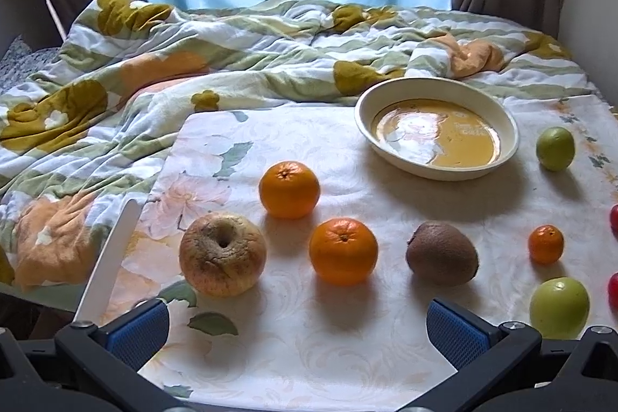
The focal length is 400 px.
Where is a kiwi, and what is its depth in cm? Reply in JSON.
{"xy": [439, 253], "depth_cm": 29.9}
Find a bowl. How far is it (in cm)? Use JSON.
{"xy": [394, 91], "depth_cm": 49.3}
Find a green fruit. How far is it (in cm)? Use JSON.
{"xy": [559, 302], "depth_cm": 24.4}
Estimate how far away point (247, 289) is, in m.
0.31
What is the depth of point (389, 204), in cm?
38.4
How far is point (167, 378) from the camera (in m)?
0.27
